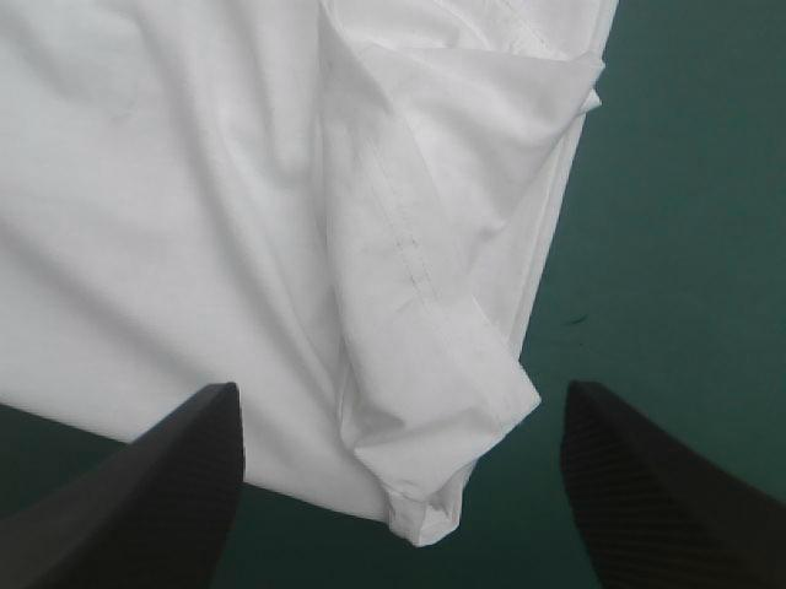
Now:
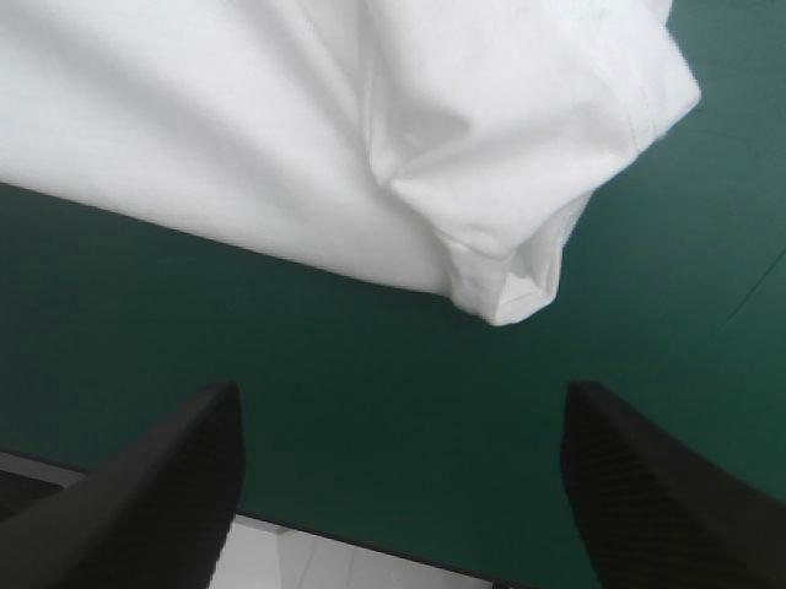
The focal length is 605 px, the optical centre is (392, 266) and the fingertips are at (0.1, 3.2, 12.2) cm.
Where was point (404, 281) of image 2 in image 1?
[357, 512]
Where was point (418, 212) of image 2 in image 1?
[369, 469]
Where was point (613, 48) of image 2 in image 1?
[487, 375]
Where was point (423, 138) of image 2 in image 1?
[375, 422]
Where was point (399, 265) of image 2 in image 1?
[354, 501]
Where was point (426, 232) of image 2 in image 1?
[374, 481]
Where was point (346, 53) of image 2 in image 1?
[330, 360]
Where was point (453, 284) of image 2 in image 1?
[390, 516]
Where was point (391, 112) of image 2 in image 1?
[356, 404]
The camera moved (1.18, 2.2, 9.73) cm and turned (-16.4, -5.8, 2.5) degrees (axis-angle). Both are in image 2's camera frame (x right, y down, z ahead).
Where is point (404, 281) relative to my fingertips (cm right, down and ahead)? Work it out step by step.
Match in image 1: (357, 512)
Lens distortion: small
Corrected for the turn = (357, 512) rotated by (16.4, 5.8, -2.5) degrees = (425, 326)
Disparity in y = 326 - 281 = 45 px
Pixels from centre = 326 - 266 = 60 px
Depth = (focal length * move down - pixels from centre * move ahead) / disparity = (605 * 2.2 - 60 * 9.73) / 45 = (1331 - 583.8) / 45 = 747.2 / 45 = 16.6 cm
Right of the camera = (x - centre x) * depth / focal length = (404 - 392) * 16.6 / 605 = 0.3 cm
Down from the camera = (y - centre y) * depth / focal length = (281 - 266) * 16.6 / 605 = 0.4 cm
Offset = (right, down, depth) - fingertips = (0.3, 0.4, 16.6) - (0.1, 3.2, 12.2) = (0.2, -2.8, 4.4) cm
Between the fingers? no
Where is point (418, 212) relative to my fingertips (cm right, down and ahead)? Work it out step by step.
Match in image 1: (369, 469)
Lens distortion: small
Corrected for the turn = (369, 469) rotated by (16.4, 5.8, -2.5) degrees = (435, 288)
Disparity in y = 288 - 212 = 76 px
Pixels from centre = 288 - 266 = 22 px
Depth = (focal length * move down - pixels from centre * move ahead) / disparity = (605 * 2.2 - 22 * 9.73) / 76 = (1331 - 214.06) / 76 = 1116.94 / 76 = 14.7 cm
Right of the camera = (x - centre x) * depth / focal length = (418 - 392) * 14.7 / 605 = 0.6 cm
Down from the camera = (y - centre y) * depth / focal length = (212 - 266) * 14.7 / 605 = -1.3 cm
Offset = (right, down, depth) - fingertips = (0.6, -1.3, 14.7) - (0.1, 3.2, 12.2) = (0.5, -4.5, 2.5) cm
Between the fingers? no
